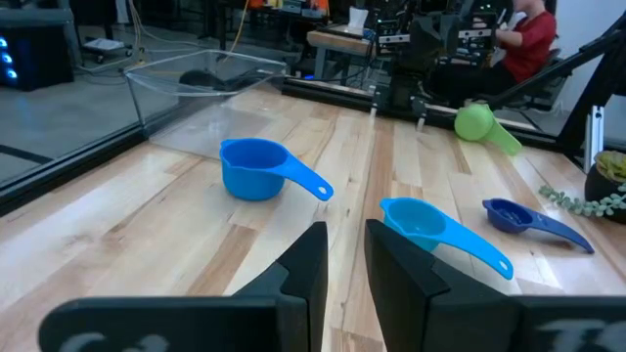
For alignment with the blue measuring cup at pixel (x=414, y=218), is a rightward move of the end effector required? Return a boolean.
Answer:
true
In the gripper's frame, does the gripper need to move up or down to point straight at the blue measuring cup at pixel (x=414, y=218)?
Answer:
down
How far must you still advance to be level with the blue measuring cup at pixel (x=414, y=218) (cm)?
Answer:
approx. 22.5 centimeters
